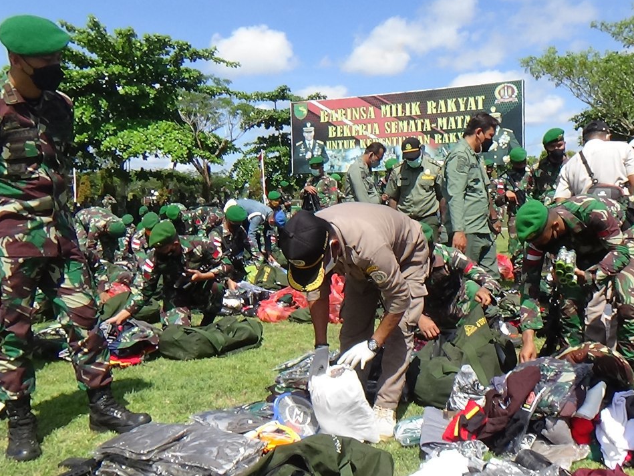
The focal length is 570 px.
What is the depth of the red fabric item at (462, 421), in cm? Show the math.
Endpoints: (476, 401), (449, 442)
Actual size ≈ 26.4 cm
Size in pixels = √((476 - 449)² + (442 - 401)²) = 49 px
Depth = focal length × actual size / size in pixels = 570 × 26.4 / 49 = 307.1 cm
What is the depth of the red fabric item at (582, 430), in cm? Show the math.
Endpoints: (582, 417), (582, 444)
Actual size ≈ 13.9 cm
Size in pixels = 444 - 417 = 27 px
Depth = focal length × actual size / size in pixels = 570 × 13.9 / 27 = 293.4 cm
